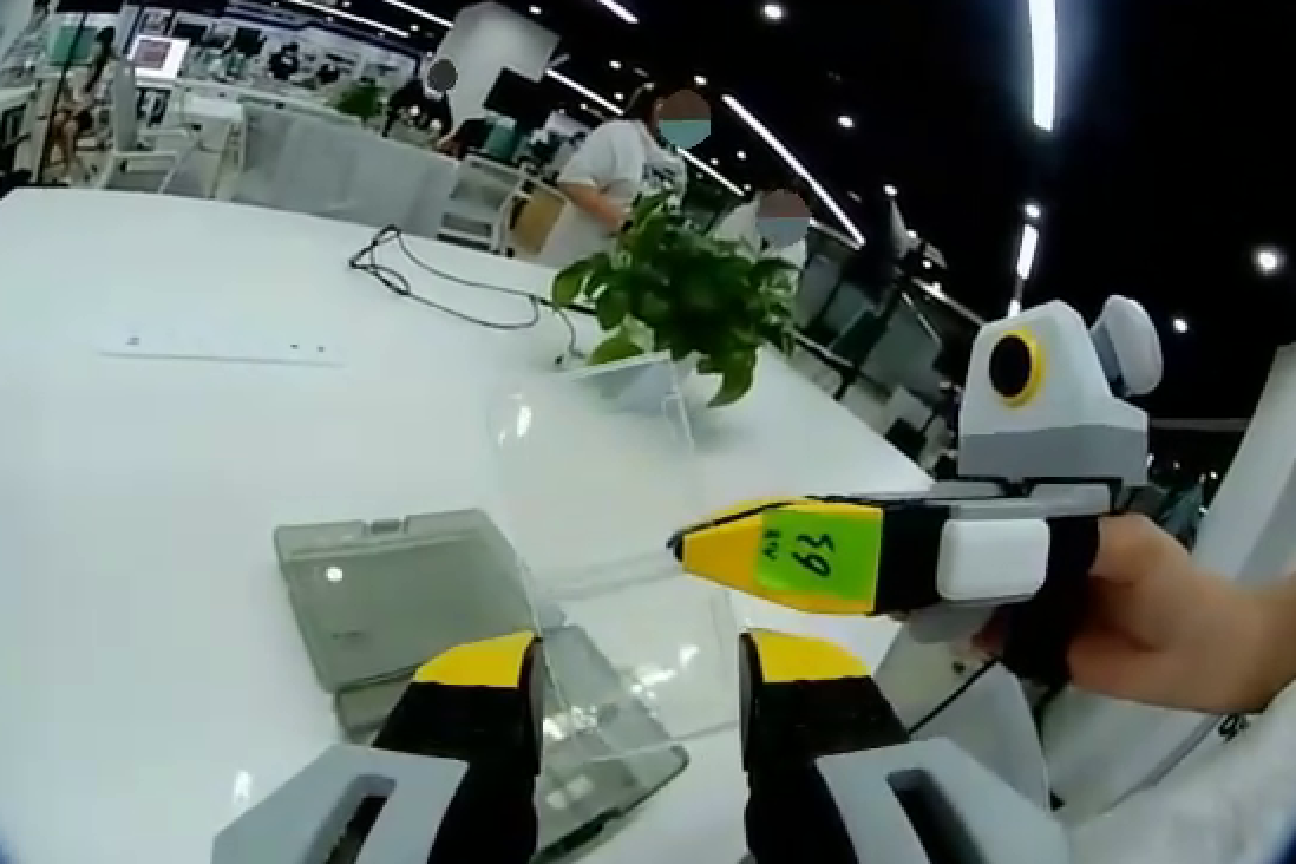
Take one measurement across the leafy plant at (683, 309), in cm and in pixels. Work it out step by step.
True size ≈ 27.4 cm
Opposite edges: (589, 257), (756, 350)
Size in pixels = √((756 - 589)² + (350 - 257)²) = 191 px
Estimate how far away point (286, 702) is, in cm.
18.3
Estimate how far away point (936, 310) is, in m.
4.667
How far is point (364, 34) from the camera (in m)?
3.996
